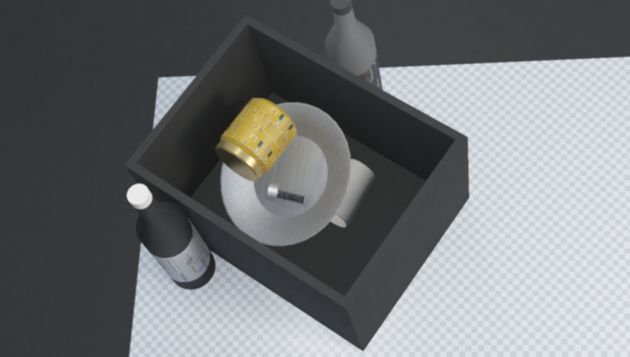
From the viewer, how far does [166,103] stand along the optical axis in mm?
1825

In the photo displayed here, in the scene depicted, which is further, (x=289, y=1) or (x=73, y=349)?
(x=289, y=1)

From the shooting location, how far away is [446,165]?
1.461m

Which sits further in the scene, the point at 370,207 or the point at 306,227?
the point at 370,207

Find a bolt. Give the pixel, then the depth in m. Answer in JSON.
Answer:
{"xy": [283, 195], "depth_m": 1.583}

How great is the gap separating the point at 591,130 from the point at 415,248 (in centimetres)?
37.8

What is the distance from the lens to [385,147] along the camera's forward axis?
167.9 centimetres

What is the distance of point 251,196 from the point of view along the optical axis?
1.636 metres

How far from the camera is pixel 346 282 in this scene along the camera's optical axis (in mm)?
1641

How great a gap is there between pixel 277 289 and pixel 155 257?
194mm

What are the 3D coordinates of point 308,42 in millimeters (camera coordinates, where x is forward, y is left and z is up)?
(2670, 16, 345)

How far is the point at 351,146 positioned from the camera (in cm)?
173.6

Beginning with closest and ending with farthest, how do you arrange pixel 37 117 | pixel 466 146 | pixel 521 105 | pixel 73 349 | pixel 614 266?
pixel 466 146 < pixel 614 266 < pixel 521 105 < pixel 73 349 < pixel 37 117

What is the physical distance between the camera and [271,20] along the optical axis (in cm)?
271.4

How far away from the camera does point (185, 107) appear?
1573mm

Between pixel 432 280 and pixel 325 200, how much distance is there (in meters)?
0.214

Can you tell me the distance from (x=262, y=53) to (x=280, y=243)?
1.025 ft

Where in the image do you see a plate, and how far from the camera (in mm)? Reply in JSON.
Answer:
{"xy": [297, 172], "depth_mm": 1612}

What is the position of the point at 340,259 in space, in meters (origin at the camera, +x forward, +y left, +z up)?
(1.658, -0.041, -0.129)
